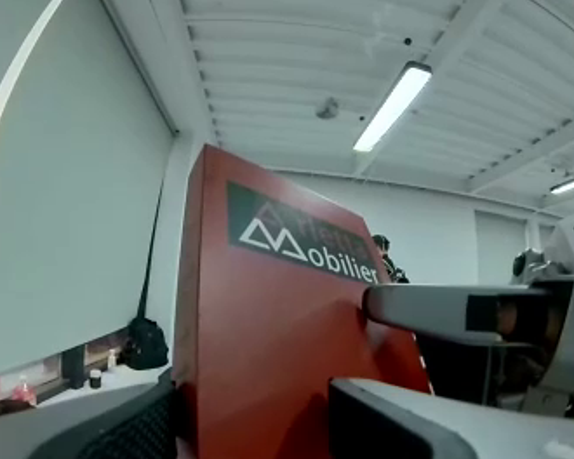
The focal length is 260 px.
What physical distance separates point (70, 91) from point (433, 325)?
60.69 inches

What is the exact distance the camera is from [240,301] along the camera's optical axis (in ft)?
0.378

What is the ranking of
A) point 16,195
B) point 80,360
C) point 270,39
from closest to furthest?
point 16,195, point 80,360, point 270,39

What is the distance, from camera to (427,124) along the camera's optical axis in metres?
2.686

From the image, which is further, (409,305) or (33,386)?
(33,386)

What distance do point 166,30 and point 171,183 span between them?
4.431 ft

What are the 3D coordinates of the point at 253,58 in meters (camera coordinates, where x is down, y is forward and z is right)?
(-1.427, 1.978, -0.249)

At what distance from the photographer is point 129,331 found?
179.1 cm

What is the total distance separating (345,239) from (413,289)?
0.057 meters

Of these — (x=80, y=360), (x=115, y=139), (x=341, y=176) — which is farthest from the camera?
(x=341, y=176)

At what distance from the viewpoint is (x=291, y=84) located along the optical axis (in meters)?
2.284

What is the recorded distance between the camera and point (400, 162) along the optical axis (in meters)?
3.590

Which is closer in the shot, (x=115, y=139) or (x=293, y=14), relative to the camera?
(x=115, y=139)

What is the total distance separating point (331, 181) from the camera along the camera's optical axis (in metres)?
3.798

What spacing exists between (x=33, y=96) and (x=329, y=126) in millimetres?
2704

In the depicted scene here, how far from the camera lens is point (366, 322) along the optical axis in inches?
5.91

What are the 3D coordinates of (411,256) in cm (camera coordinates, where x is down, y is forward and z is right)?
(36.9, 367.5, 181.8)

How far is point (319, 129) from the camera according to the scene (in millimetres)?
2972

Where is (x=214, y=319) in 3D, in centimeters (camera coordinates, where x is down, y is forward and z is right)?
(3.8, 10.5, -3.1)

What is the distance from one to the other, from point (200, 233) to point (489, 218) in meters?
5.225

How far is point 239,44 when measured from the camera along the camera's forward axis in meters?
1.831

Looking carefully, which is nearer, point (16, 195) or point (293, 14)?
point (16, 195)

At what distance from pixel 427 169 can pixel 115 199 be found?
391.6 centimetres
